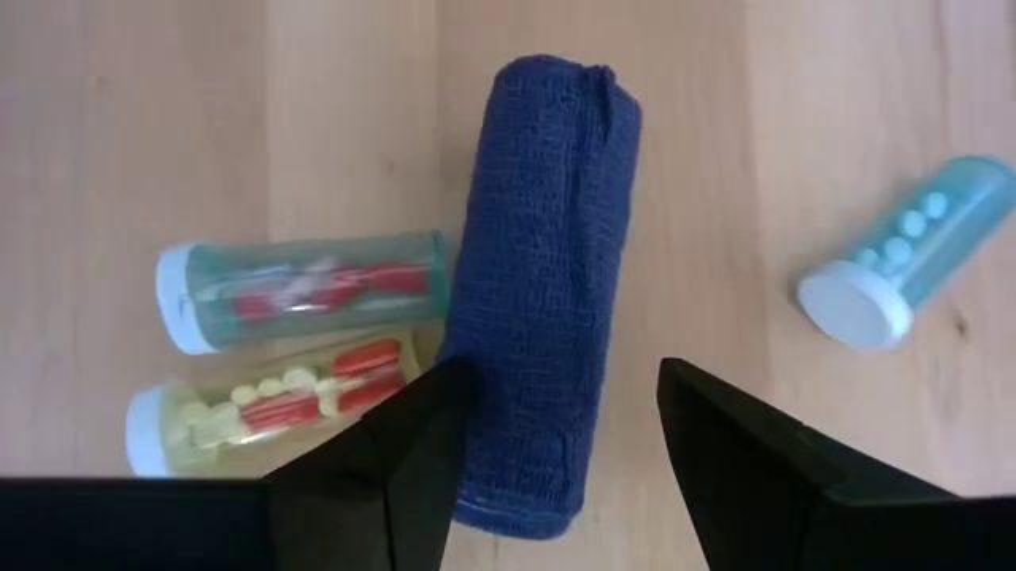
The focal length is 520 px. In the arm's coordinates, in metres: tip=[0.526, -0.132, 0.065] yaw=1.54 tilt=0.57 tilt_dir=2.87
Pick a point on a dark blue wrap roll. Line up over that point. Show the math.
Dark blue wrap roll: at (534, 287)
Spot straight below the gripper: (559, 380)
Error right in the picture ≈ -0.008 m
Error up in the picture ≈ 0.017 m
Picture right, in the arm's axes = (cos(yaw), sin(yaw)) = (cos(1.54), sin(1.54)) = (0.031, 1.000)
Picture up, in the arm's axes = (-sin(yaw), cos(yaw)) = (-1.000, 0.031)
Move = error right × picture right + error up × picture up = -0.008 × (0.031, 1.000) + 0.017 × (-1.000, 0.031) = (-0.017, -0.007) m
Goal = tip + move = (0.526, -0.132) + (-0.017, -0.007) = (0.509, -0.139) m
Length of the move = √((-0.017)² + (-0.007)²) = 0.018 m
Lined up to begin with (within 0.02 m)? 0.018 < 0.02, so yes
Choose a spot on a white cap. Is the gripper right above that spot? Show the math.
White cap: at (170, 270)
Spot straight below the gripper: (559, 380)
Error right in the picture ≈ -0.086 m
Error up in the picture ≈ 0.024 m
Picture right, in the arm's axes = (cos(yaw), sin(yaw)) = (cos(1.54), sin(1.54)) = (0.031, 1.000)
Picture up, in the arm's axes = (-sin(yaw), cos(yaw)) = (-1.000, 0.031)
Move = error right × picture right + error up × picture up = -0.086 × (0.031, 1.000) + 0.024 × (-1.000, 0.031) = (-0.027, -0.085) m
Goal = tip + move = (0.526, -0.132) + (-0.027, -0.085) = (0.499, -0.217) m
Length of the move = √((-0.027)² + (-0.085)²) = 0.089 m
Lined up (within 0.02 m)? 0.089 ≥ 0.02, so no
